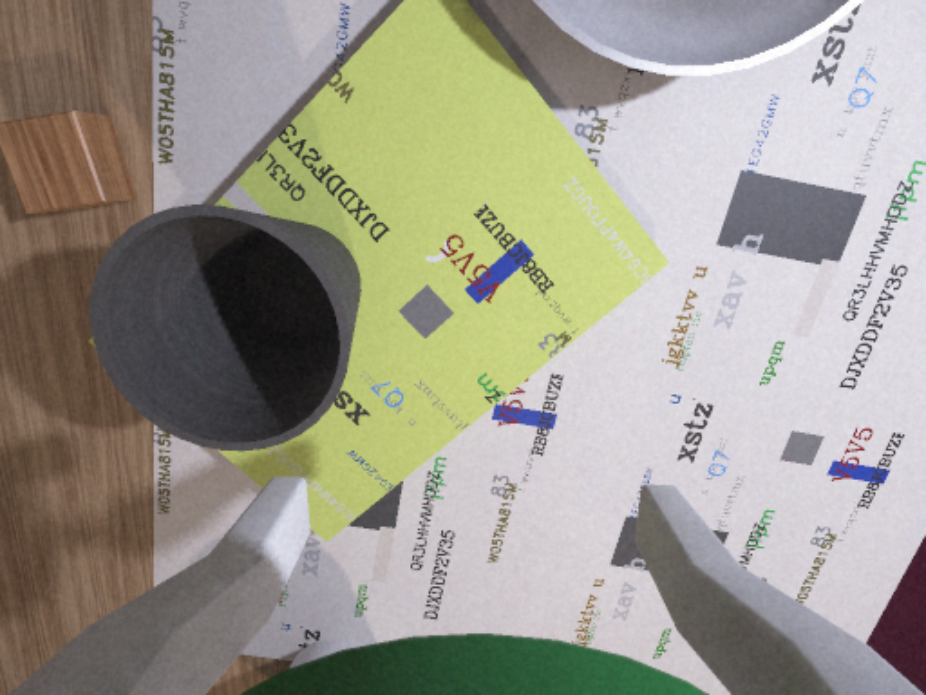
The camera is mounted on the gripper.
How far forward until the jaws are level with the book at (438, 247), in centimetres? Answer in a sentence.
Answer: The remaining forward travel before the fingers are even with the book at (438, 247) is 12 cm.
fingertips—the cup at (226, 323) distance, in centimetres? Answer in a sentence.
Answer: Distance from the claw tips to the cup at (226, 323) is estimated at 14 cm.
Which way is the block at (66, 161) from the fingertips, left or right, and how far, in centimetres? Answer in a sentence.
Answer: Taken left-right from the claw, the block at (66, 161) is located 16 cm left.
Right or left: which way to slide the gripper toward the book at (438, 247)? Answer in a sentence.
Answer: The lateral correction needed for the book at (438, 247) is to the left.
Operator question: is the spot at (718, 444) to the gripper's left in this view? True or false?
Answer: false
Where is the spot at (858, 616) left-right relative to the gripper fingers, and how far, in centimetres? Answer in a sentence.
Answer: Taken left-right from the claw, the spot at (858, 616) is located 23 cm right.
